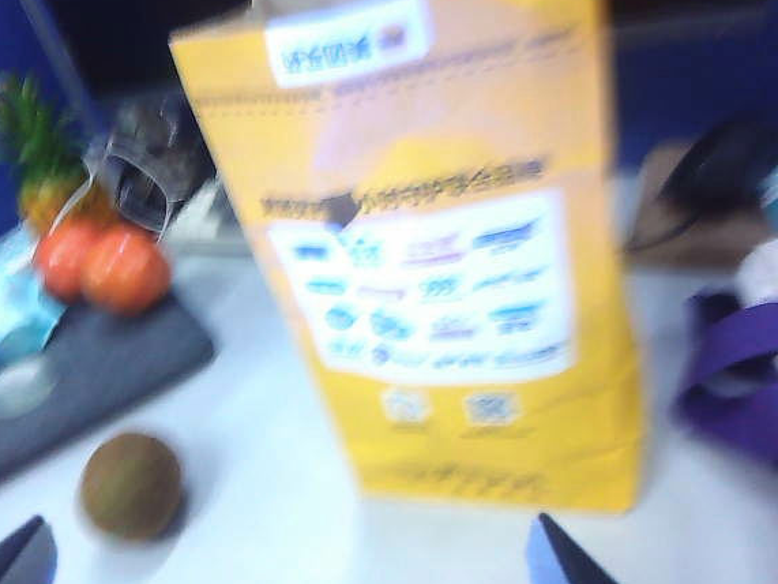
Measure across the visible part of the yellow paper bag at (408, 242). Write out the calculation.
True size: about 14.4 cm
Endpoints: (257, 258), (608, 222)
Size in the image = sqrt((608 - 257)^2 + (258 - 222)^2) = 353 px
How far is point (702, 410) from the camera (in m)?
0.347
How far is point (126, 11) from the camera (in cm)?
59.0
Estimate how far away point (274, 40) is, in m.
0.202
